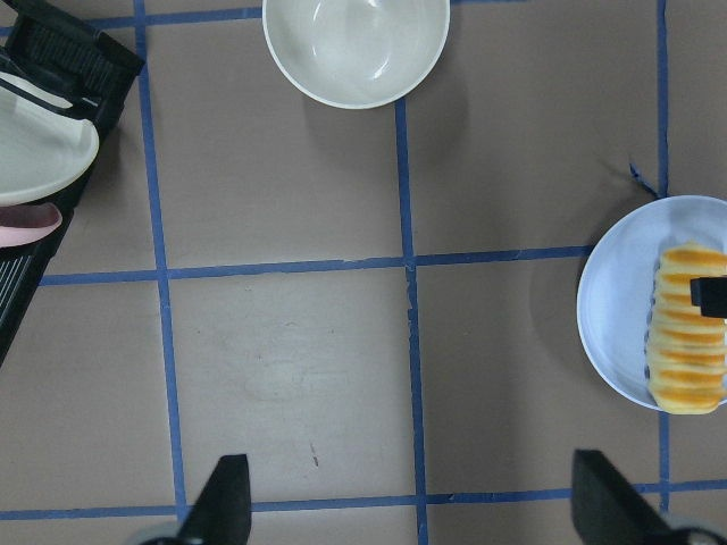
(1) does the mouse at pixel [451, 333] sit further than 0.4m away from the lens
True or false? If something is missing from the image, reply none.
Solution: none
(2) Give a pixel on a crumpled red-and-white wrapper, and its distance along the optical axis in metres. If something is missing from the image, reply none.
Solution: none
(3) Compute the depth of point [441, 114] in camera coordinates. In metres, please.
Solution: roughly 0.492m
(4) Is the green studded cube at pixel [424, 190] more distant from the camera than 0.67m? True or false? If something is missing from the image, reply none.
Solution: none
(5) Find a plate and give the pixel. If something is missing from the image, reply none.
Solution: [615, 308]
